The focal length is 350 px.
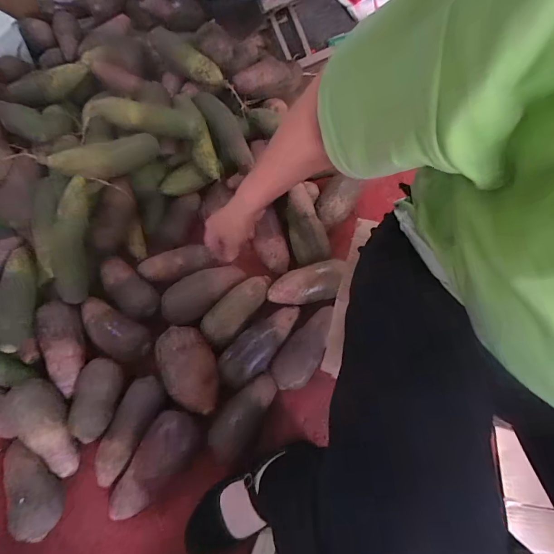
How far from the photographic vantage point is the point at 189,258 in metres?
0.695

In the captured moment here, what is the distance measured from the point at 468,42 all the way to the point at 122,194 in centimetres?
67.2

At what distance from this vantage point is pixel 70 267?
27.36 inches

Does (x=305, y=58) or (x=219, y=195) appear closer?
(x=219, y=195)

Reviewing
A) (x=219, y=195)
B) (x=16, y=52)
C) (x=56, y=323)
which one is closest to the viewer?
(x=56, y=323)

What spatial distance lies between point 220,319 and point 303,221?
0.853 ft

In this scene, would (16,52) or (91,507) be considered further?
(16,52)

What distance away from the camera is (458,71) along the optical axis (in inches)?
6.10

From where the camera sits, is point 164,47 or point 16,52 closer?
point 164,47

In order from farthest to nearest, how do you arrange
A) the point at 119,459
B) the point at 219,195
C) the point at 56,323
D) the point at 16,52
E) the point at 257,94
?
the point at 16,52 → the point at 257,94 → the point at 219,195 → the point at 56,323 → the point at 119,459

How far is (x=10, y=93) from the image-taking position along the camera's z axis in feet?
2.960

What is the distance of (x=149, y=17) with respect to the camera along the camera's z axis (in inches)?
39.76

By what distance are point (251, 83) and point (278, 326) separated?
1.869ft

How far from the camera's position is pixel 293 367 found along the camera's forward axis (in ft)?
2.035

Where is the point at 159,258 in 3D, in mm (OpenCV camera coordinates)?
(-236, -38, 693)

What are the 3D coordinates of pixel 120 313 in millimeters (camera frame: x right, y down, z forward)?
(-299, 69, 662)

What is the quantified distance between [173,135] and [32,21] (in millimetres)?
768

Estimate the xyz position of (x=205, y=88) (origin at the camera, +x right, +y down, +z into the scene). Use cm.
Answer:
(-15.8, -41.4, 76.0)

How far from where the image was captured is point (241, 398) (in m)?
0.597

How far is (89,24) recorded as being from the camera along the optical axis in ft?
3.318

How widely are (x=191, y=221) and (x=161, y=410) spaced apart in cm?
42.4

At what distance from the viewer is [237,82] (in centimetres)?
80.4

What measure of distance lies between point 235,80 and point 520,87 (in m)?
0.773
